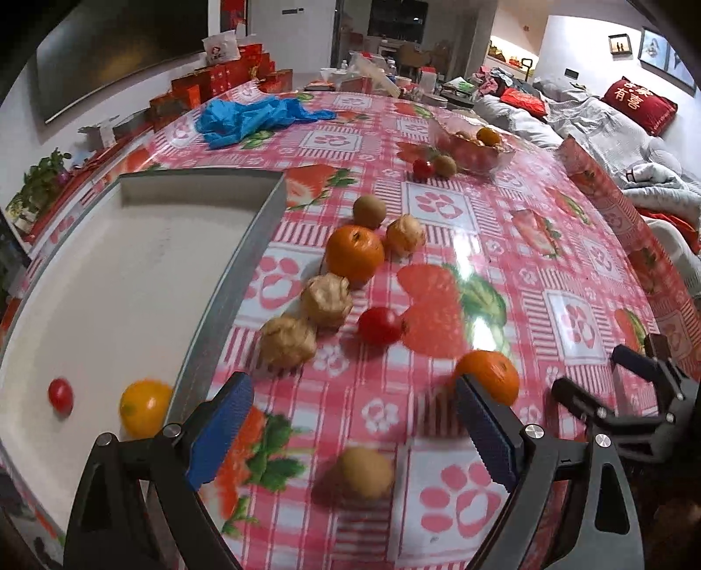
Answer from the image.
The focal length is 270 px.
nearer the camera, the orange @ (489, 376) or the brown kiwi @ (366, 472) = brown kiwi
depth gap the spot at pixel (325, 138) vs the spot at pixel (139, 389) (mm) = 229
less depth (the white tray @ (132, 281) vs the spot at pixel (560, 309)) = white tray @ (132, 281)
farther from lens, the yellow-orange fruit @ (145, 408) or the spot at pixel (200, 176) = spot at pixel (200, 176)
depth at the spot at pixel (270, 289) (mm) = 169
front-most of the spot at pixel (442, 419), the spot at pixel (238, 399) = spot at pixel (238, 399)
